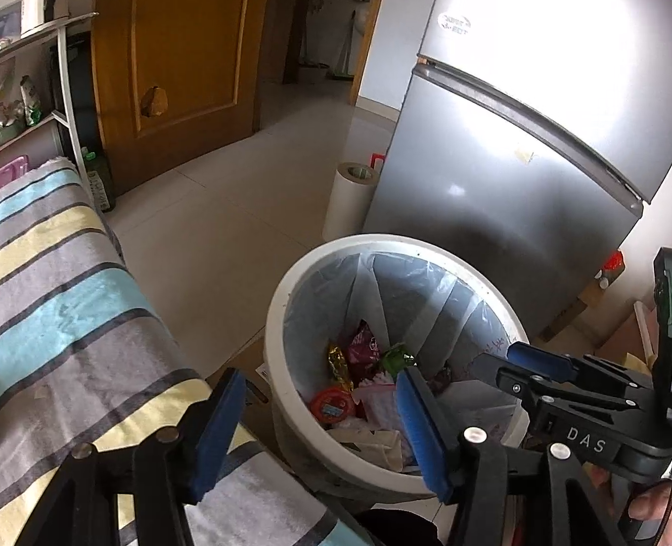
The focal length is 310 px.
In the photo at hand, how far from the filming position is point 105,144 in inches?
31.68

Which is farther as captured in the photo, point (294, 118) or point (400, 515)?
point (294, 118)

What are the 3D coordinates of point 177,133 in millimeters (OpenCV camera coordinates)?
(-635, -583, 1059)

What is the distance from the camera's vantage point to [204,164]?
1.21 meters

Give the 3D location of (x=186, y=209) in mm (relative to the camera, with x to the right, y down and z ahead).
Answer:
(-523, -233, 997)

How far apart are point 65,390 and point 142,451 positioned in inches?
4.29

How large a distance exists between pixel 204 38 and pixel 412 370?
132.9cm

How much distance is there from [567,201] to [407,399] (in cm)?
50.8

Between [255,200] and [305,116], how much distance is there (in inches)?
42.03

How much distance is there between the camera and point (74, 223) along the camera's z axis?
0.19 m

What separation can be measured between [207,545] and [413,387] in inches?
4.37

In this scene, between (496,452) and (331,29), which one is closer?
(496,452)

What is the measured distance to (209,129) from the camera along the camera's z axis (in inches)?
47.02

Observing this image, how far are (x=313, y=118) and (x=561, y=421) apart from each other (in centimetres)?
206.3

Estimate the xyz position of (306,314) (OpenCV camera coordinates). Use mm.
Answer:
(-28, 38, 287)

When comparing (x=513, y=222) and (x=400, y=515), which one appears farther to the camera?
(x=513, y=222)

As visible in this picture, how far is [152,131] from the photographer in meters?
0.95

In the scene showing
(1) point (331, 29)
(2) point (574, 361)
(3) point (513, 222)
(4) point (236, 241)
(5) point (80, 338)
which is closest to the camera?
(5) point (80, 338)

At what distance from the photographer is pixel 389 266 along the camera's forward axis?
0.33m

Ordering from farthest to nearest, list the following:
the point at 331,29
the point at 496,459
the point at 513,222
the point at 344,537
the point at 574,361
the point at 331,29
the point at 513,222
the point at 574,361
the point at 344,537
the point at 496,459

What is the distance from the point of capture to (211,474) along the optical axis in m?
0.07

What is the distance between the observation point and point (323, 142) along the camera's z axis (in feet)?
5.20

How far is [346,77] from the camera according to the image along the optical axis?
2871 millimetres
